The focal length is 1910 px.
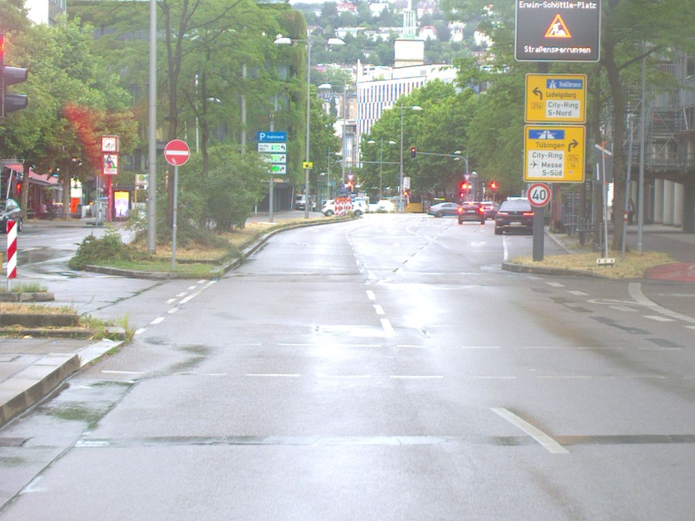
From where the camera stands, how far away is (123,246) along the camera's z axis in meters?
48.1

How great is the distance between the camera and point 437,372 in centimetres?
1870

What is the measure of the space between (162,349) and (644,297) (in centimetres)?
1542

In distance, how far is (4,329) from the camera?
18918mm

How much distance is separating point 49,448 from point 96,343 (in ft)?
28.2

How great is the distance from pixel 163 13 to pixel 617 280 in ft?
71.5

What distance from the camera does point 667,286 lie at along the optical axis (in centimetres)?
3847

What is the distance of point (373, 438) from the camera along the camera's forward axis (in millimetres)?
13109

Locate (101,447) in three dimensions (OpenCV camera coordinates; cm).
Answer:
(-165, 125, 1288)

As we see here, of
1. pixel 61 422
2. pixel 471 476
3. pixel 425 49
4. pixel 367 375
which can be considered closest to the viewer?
pixel 471 476

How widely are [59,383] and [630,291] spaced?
71.7ft

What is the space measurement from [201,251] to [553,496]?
39.6 metres

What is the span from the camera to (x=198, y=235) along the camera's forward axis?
54.2m

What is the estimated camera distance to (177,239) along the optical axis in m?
54.0

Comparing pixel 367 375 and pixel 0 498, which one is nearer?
pixel 0 498

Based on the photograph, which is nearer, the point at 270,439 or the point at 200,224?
the point at 270,439

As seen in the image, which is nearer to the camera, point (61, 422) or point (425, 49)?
point (61, 422)

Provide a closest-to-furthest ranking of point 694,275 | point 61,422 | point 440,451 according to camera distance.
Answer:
point 440,451 → point 61,422 → point 694,275

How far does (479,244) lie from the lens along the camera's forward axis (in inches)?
1881

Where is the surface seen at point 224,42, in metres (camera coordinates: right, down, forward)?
(-4.07, -7.14, 63.11)

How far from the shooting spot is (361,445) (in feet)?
41.7

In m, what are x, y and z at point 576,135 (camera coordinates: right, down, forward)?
(5.69, -3.08, 47.46)

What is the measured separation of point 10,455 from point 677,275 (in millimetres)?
31852
